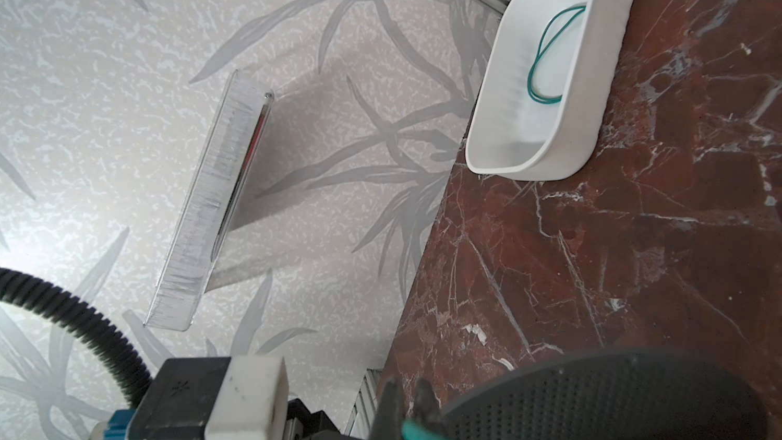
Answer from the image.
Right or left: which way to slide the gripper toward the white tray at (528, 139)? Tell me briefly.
Easy: right.
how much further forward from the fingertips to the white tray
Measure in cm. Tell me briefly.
About 37.7 cm along the axis.
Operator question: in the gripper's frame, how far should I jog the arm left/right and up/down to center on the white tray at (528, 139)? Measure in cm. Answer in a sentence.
Move 16.9 cm right and 6.1 cm down.
